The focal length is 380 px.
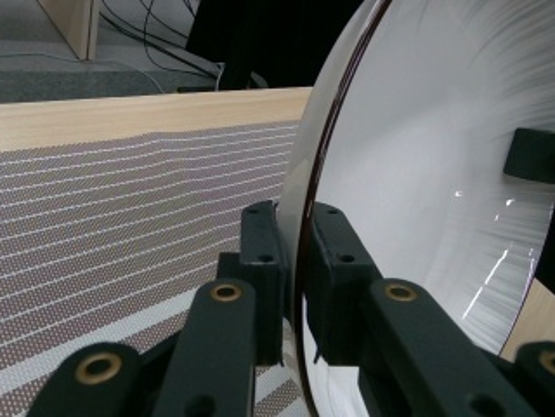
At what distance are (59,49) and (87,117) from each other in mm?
1464

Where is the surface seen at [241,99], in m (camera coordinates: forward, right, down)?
(0.454, -0.044, -0.131)

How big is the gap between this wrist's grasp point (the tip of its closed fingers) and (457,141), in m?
0.117

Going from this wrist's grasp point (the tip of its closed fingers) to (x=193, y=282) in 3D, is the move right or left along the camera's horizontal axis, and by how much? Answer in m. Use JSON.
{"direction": "left", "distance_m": 0.062}

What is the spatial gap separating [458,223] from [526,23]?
0.092m

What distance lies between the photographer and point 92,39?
1450 mm

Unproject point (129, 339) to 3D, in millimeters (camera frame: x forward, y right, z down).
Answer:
(209, -84, 74)

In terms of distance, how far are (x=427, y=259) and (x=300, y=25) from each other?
1.289 meters

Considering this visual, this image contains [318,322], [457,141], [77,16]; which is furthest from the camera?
[77,16]

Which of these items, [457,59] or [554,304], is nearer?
[457,59]

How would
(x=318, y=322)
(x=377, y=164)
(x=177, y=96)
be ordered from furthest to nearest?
(x=177, y=96) → (x=377, y=164) → (x=318, y=322)

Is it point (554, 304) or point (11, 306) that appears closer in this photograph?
point (11, 306)

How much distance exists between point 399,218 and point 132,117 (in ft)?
0.897

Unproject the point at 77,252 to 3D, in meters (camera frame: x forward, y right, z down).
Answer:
(0.232, -0.127, 0.028)

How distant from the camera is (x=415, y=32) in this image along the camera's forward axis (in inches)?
5.24

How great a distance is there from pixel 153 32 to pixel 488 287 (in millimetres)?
2047

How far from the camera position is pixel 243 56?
1.413 m

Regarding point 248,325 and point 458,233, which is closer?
point 248,325

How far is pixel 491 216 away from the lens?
0.199 meters

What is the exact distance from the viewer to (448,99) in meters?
0.175

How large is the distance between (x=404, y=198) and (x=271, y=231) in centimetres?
10.5

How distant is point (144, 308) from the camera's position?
0.741ft

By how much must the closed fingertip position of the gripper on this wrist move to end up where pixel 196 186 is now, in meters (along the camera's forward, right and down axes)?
(0.204, -0.073, -0.026)

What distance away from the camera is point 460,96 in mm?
178

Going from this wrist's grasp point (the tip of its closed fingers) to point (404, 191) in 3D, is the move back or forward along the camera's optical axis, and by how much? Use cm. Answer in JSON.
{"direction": "forward", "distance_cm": 6.2}

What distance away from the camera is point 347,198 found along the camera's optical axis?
0.152 metres

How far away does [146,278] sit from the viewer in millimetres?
240
